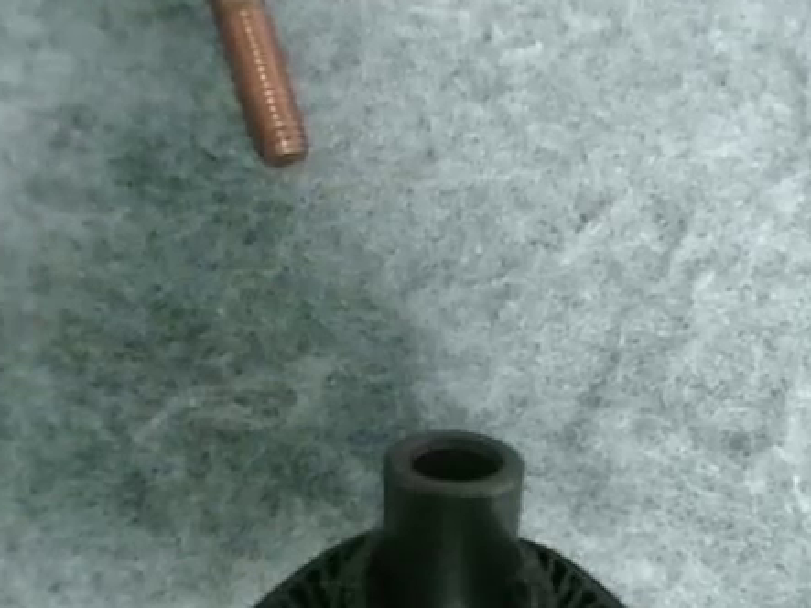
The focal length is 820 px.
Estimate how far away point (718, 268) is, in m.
0.17
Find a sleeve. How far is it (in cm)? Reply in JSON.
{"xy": [449, 511], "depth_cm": 10.0}
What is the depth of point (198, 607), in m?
0.14
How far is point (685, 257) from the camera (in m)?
0.17
